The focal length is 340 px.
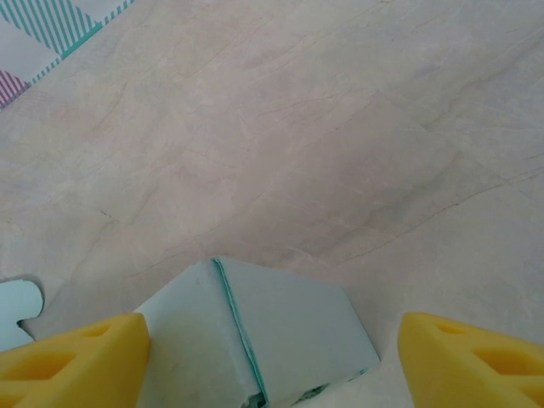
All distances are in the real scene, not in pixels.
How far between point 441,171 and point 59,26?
505 mm

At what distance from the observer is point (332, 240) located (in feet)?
0.602

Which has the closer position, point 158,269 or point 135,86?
point 158,269

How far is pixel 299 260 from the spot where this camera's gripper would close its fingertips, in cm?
9.9

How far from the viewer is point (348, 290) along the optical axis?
172mm

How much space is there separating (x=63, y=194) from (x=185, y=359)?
332 mm

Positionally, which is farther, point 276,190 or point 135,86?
point 135,86

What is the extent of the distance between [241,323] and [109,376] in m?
0.031

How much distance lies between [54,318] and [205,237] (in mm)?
180

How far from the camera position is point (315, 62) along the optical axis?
22.3cm

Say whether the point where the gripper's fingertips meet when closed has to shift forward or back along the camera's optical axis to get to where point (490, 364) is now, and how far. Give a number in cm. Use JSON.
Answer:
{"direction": "back", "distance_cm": 2.3}

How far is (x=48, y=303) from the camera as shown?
30.8cm

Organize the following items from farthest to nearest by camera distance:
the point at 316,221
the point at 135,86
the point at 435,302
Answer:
the point at 135,86 → the point at 316,221 → the point at 435,302

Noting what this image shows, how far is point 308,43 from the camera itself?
231 millimetres

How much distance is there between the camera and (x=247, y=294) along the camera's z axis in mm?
92

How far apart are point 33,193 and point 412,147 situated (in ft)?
1.332

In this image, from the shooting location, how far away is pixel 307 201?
0.650 ft

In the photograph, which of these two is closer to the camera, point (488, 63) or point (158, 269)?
point (488, 63)

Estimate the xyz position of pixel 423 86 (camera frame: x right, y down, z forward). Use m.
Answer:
(0.085, -0.065, 0.181)

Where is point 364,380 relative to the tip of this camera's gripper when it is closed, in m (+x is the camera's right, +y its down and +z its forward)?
(0.044, 0.048, 0.064)

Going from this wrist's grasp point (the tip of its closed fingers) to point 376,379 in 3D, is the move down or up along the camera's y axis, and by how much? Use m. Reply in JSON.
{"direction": "down", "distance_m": 0.046}

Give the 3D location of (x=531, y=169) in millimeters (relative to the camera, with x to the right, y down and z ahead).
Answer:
(116, -16, 146)

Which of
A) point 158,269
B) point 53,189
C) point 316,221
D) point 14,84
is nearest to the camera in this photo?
point 316,221

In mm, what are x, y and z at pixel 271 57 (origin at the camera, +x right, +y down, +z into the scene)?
(3, -109, 246)

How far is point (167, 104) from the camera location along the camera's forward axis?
296 millimetres

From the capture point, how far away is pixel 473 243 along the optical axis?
0.149m

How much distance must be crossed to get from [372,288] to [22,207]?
0.408 meters
